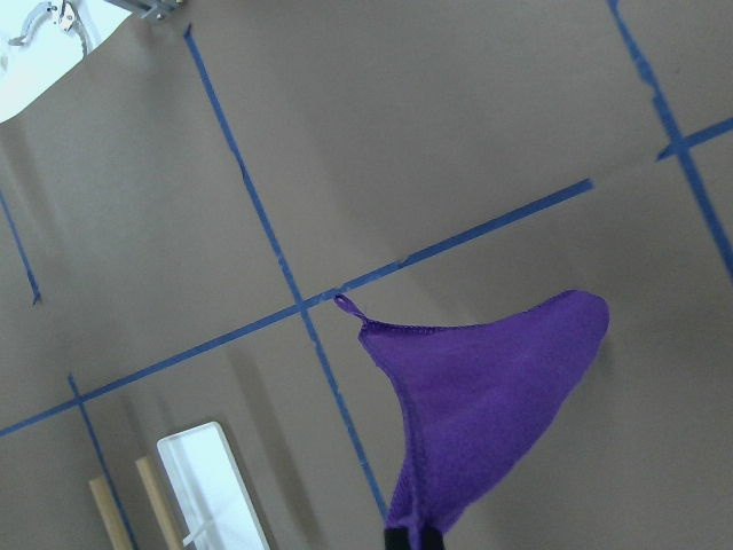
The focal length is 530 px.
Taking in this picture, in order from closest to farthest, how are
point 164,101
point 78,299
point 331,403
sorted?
point 331,403
point 164,101
point 78,299

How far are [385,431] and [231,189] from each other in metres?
0.324

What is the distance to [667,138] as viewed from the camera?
43.9 centimetres

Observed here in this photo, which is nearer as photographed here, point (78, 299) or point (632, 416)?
point (632, 416)

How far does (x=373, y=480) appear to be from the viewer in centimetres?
58.4

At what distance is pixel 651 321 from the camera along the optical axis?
458 millimetres

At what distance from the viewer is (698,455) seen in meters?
0.455

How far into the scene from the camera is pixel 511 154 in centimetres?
48.9

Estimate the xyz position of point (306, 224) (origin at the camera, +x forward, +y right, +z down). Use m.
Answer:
(0.581, -0.068, -0.054)

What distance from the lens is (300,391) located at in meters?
0.610

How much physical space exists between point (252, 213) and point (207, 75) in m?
0.168

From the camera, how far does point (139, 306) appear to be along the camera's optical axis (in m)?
0.692

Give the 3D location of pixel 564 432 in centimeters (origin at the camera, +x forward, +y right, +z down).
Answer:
(49.8, 18.5, 15.0)

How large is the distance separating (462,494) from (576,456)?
0.369 metres

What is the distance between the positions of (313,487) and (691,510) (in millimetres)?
383

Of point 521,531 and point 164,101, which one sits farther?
point 164,101

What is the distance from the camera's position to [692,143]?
1.416 feet

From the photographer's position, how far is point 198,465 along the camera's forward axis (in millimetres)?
681

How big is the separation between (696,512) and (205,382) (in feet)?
1.759

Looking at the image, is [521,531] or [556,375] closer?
[556,375]

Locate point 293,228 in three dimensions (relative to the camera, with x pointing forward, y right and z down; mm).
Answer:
(588, -82, -50)

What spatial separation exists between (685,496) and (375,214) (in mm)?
383

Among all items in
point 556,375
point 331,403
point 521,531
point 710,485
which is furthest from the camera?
point 331,403
